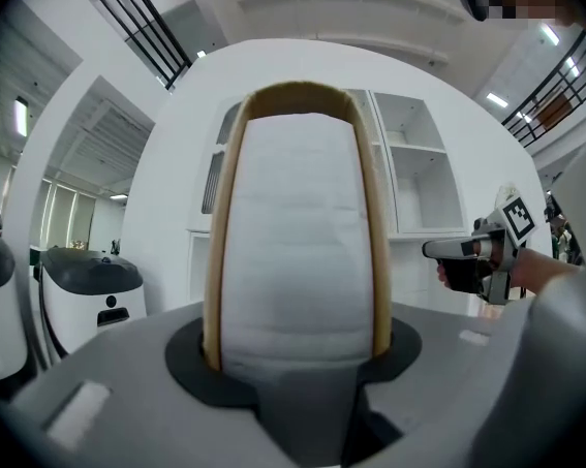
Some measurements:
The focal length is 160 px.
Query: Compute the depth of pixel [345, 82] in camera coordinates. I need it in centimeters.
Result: 76.3 cm
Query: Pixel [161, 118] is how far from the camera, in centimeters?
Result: 98.2 cm
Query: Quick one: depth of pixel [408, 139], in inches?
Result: 24.4 in
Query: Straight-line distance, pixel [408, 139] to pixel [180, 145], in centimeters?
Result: 145.7 cm
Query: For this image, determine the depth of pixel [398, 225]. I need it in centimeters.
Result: 40.6 cm
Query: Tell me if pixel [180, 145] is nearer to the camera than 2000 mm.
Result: yes
